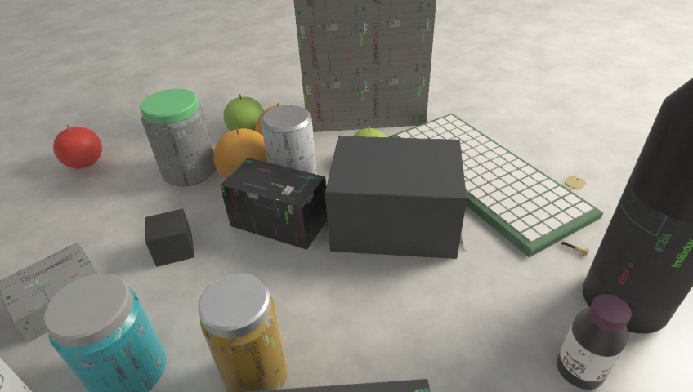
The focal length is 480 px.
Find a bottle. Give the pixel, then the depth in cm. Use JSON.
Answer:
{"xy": [594, 342], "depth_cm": 41.1}

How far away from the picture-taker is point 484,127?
0.803 m

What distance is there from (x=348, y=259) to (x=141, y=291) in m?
0.247

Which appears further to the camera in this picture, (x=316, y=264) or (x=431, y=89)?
(x=431, y=89)

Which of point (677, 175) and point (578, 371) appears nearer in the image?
point (677, 175)

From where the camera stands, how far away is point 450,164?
566mm

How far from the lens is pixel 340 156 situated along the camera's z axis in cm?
58.7

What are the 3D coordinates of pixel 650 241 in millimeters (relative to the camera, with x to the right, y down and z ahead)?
(271, 41, 426)

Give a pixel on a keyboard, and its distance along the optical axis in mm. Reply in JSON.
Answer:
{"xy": [511, 189], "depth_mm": 652}

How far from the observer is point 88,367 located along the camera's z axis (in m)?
0.405

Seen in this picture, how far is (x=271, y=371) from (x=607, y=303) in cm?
29.9

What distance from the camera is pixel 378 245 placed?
581 millimetres

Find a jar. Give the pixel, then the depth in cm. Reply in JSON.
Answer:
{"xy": [105, 335], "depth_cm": 39.5}

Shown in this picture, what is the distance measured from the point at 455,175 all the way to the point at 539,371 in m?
0.222

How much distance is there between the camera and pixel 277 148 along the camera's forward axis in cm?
61.3

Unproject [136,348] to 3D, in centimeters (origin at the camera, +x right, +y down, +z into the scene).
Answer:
(-18.8, 13.6, 42.5)

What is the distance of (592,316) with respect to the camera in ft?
1.346

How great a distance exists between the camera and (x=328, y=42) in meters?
0.712

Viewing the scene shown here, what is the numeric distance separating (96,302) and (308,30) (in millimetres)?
470

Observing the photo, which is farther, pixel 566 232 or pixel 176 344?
pixel 566 232
